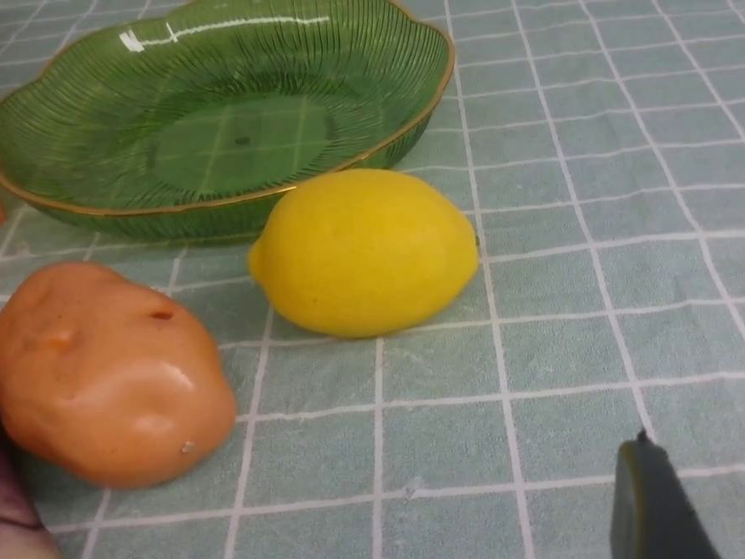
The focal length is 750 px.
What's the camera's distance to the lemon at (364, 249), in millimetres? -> around 276 millimetres
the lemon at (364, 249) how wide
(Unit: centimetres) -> around 9.0 centimetres
